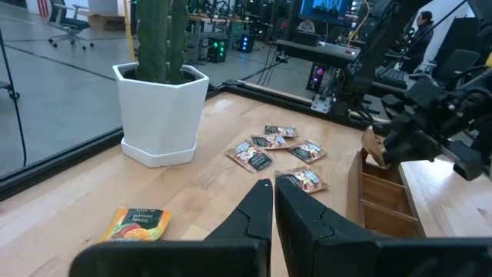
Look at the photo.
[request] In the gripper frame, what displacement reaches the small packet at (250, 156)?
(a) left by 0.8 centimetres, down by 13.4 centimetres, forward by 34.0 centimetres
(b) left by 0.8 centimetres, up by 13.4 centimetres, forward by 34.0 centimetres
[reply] a
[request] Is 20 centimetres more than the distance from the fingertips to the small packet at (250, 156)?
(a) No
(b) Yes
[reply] a
